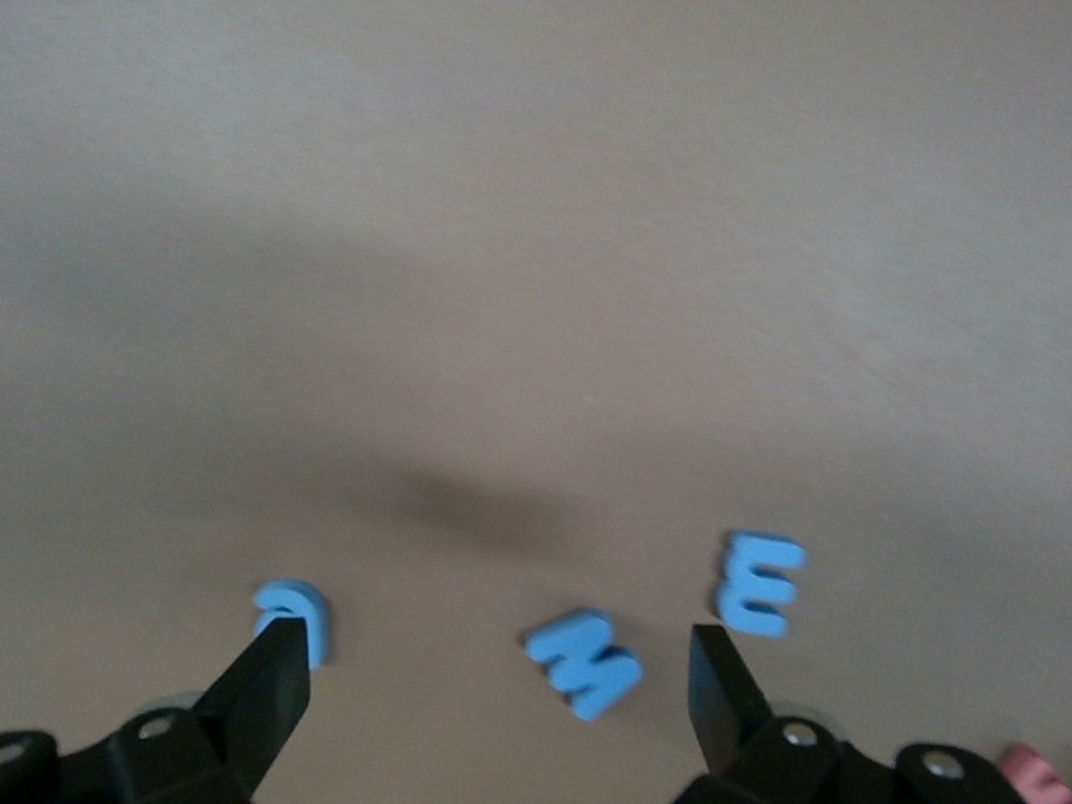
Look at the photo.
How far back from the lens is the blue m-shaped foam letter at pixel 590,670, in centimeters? 24 centimeters
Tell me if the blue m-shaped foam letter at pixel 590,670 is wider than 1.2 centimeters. Yep
